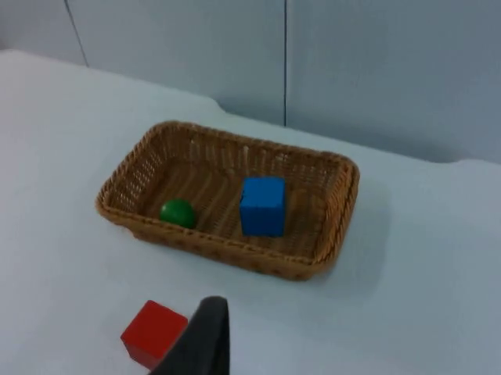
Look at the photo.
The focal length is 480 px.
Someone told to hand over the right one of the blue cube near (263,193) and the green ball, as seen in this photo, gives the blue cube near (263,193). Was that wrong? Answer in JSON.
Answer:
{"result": "no"}
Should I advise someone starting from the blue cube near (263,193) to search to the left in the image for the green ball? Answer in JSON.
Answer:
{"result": "yes"}
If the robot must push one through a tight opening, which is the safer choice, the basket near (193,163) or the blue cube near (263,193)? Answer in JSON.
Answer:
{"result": "the blue cube"}
